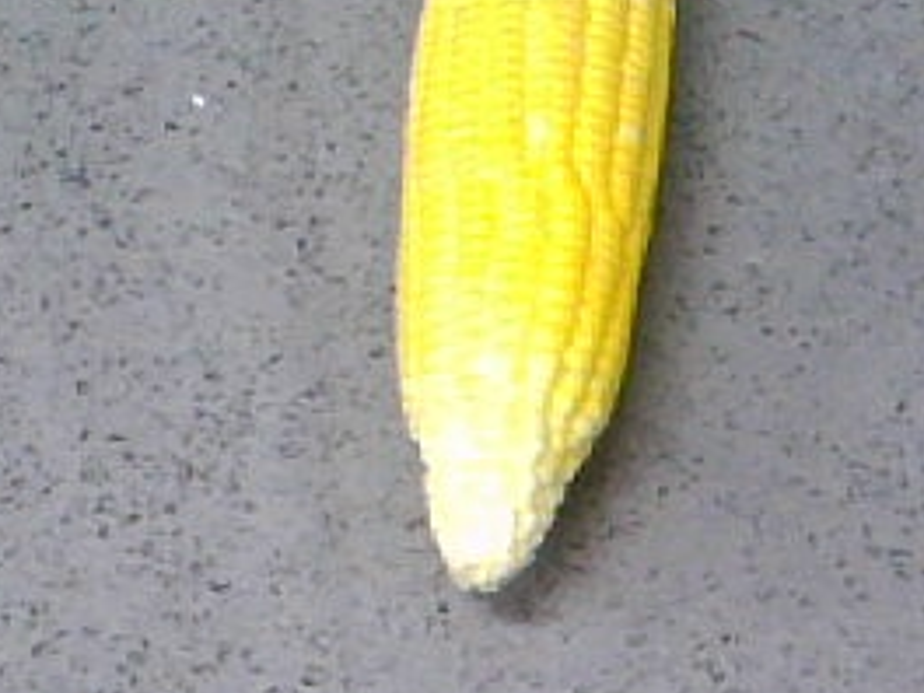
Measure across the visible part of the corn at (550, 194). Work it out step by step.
Real size ≈ 4.6 cm
Edge pixels: (404, 180), (651, 205)
Size in the image = √((651 − 404)² + (205 − 180)²) = 248 px
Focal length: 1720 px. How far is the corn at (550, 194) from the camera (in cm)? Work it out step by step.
Distance from the camera = focal length × real size / size in the image = 1720 × 4.6 / 248 = 31.9 cm
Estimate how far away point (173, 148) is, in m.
0.367
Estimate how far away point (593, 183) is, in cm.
31.1
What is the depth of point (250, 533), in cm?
31.5
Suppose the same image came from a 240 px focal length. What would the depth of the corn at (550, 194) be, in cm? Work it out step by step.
Distance from the camera = focal length × real size / size in the image = 240 × 4.6 / 248 = 4.5 cm
